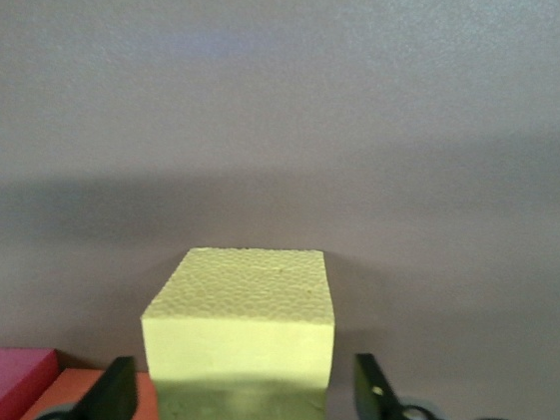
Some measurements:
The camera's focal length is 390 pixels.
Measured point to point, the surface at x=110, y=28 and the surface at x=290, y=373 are 14.2 cm apart.
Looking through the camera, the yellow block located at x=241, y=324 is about 11.6 cm away.
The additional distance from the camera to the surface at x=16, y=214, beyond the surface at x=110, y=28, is 2.3 cm.
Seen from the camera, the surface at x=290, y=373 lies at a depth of 11.9 cm.
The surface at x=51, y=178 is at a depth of 16.6 cm.
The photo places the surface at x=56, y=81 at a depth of 15.5 cm.
